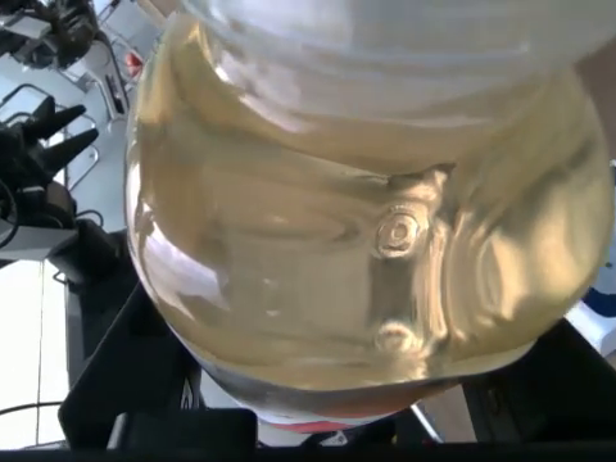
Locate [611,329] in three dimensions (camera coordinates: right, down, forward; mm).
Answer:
(207, 67, 299)

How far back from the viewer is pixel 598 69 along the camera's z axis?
0.454 m

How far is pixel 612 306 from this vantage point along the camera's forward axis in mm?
297

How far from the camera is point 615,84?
43.7 cm

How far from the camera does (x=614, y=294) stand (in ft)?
0.976

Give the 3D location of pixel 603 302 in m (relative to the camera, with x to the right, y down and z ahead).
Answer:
(0.201, 0.049, 0.298)

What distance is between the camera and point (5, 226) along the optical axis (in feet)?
1.556

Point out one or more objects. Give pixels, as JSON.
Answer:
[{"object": "bottle", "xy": [370, 220]}]

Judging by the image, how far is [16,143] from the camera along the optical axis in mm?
468

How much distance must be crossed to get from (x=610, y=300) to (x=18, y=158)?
0.585 meters

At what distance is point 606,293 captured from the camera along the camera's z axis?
0.298 m

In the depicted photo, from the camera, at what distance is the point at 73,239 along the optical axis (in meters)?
0.535
